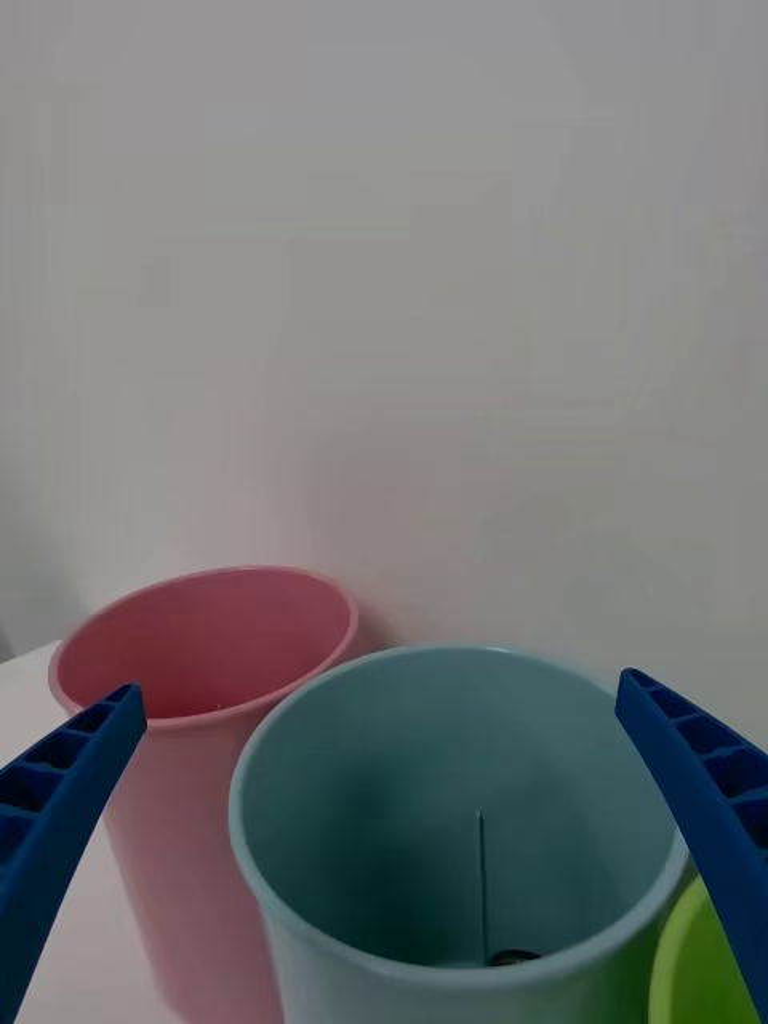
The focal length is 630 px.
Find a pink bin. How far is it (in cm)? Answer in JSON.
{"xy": [204, 666], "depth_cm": 42.5}
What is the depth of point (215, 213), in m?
0.38
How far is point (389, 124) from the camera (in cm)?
28.0
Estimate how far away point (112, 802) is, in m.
0.31
